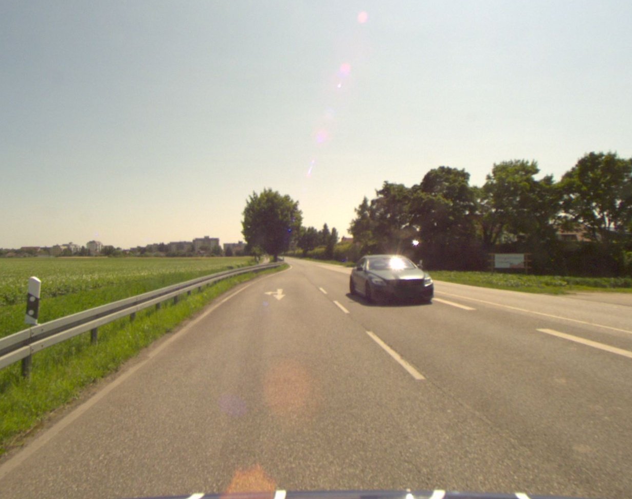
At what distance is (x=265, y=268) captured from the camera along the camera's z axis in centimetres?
3982

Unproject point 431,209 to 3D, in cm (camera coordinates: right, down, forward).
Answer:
(1239, -425, 5219)

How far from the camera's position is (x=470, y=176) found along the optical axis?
57.4m

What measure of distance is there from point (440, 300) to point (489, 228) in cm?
5046

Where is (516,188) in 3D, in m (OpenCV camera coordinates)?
(22.82, -6.95, 56.00)

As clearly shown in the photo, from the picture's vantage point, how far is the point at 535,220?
54995mm

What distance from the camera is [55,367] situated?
239 inches

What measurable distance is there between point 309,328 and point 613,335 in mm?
5731

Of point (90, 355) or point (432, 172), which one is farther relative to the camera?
point (432, 172)

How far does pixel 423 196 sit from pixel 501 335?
4606 centimetres

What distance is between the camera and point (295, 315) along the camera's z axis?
12407mm

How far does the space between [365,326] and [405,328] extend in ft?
2.88

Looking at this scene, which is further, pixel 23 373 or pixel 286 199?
pixel 286 199

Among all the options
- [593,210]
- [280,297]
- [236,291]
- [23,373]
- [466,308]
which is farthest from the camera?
[593,210]

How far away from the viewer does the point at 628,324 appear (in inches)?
420

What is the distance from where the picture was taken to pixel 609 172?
198 feet

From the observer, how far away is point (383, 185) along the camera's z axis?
5994 centimetres

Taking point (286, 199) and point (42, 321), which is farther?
point (286, 199)

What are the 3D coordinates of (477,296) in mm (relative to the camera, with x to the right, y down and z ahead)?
(5542, 1649, 16706)

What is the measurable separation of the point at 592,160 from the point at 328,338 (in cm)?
6093

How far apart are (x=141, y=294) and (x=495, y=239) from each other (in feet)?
173

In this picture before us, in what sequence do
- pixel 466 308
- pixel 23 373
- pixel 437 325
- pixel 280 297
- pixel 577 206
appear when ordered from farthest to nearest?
pixel 577 206 > pixel 280 297 > pixel 466 308 > pixel 437 325 > pixel 23 373

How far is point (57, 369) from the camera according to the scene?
582 centimetres
